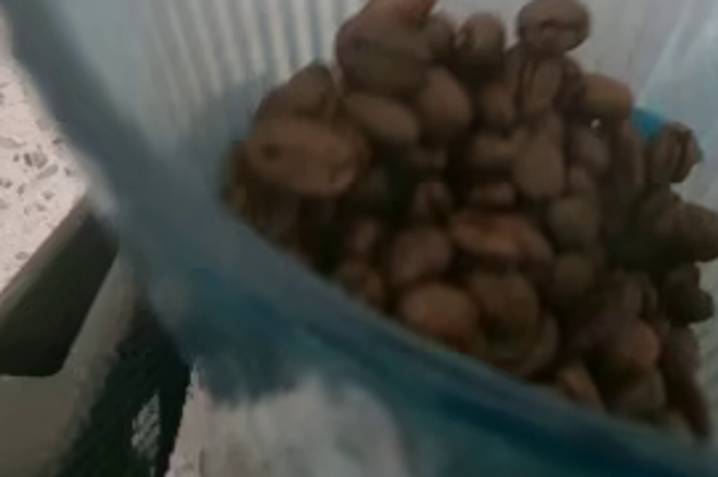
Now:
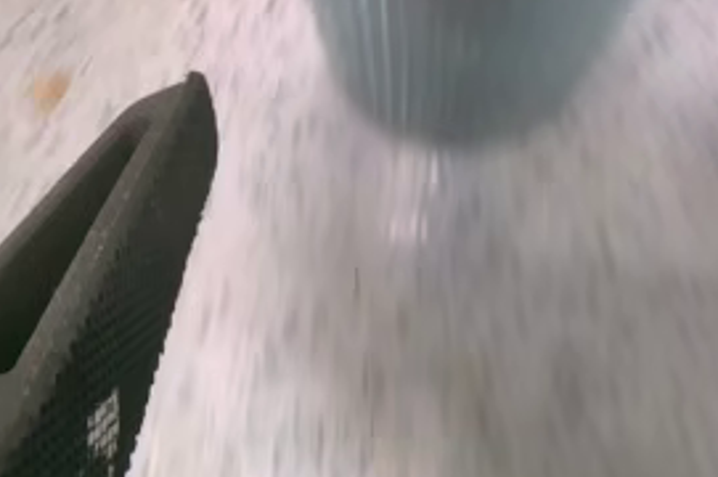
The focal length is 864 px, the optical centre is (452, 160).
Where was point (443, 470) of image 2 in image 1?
out of view
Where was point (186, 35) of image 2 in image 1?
hidden
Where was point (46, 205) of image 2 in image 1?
on the gripper
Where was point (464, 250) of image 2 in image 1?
out of view
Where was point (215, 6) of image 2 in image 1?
hidden
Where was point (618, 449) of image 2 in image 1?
out of view
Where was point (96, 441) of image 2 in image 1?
on the gripper
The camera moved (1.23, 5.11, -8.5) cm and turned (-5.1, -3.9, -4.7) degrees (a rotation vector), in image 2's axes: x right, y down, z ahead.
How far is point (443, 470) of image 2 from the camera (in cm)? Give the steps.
Match in image 1: out of view, so can't triangulate
Depth by eye ~ 19.9 cm
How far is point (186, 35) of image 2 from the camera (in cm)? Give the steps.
Match in image 1: hidden, so can't triangulate
Depth by eye ~ 23.3 cm
